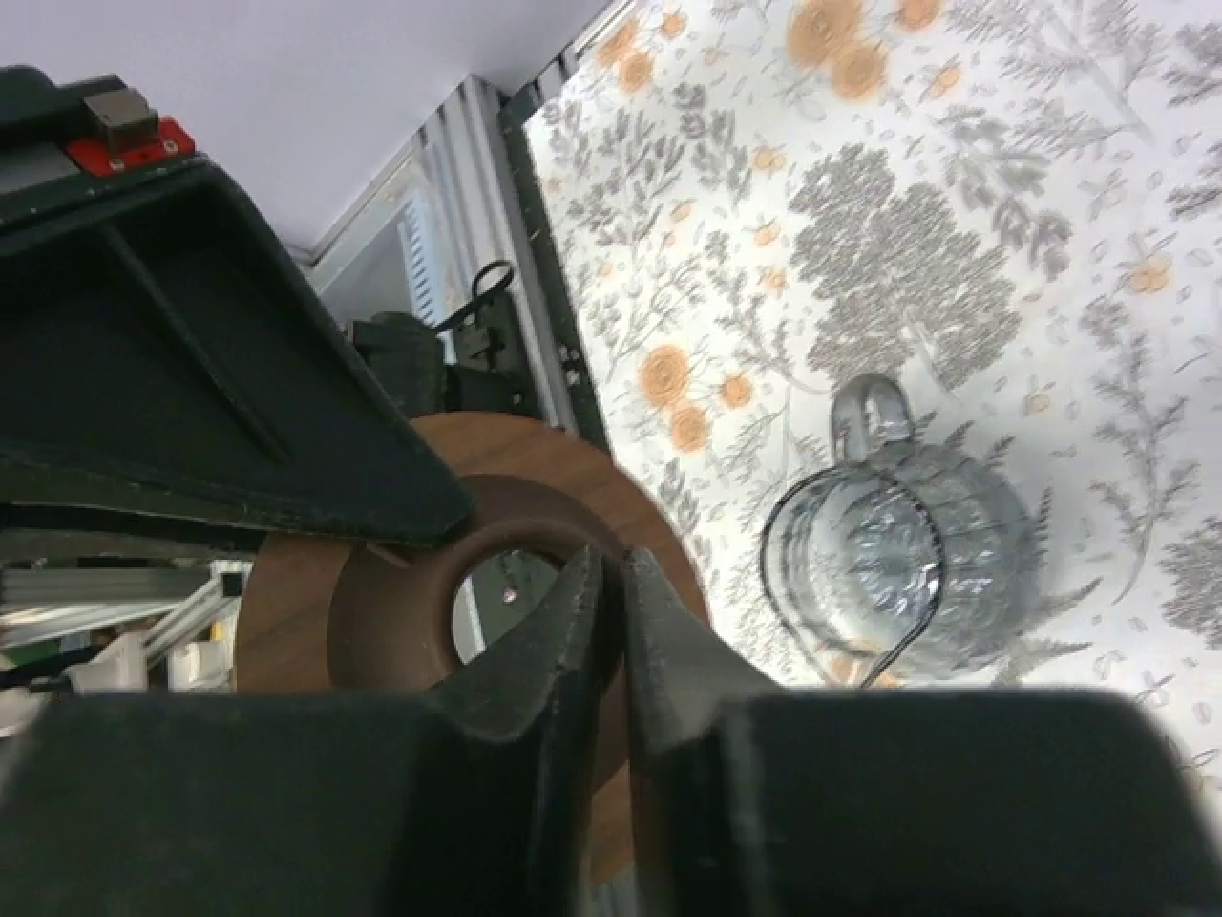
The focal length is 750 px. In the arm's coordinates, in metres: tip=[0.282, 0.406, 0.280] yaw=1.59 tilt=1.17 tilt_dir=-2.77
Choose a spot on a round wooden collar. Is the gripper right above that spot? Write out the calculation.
Round wooden collar: at (340, 616)
Going straight down, the gripper lands at: (658, 566)
Offset right in the image ≈ -0.033 m
Offset up in the image ≈ -0.009 m
Image right, in the arm's axes = (cos(yaw), sin(yaw)) = (cos(1.59), sin(1.59)) = (-0.019, 1.000)
Image up, in the arm's axes = (-sin(yaw), cos(yaw)) = (-1.000, -0.019)
Move = offset right · image right + offset up · image up = -0.033 · (-0.019, 1.000) + (-0.009) · (-1.000, -0.019) = (0.010, -0.033) m
New position = tip + move = (0.282, 0.406) + (0.010, -0.033) = (0.292, 0.373) m
Distance to move = √(0.010² + (-0.033)²) = 0.034 m
Lined up (within 0.02 m)? 0.034 ≥ 0.02, so no
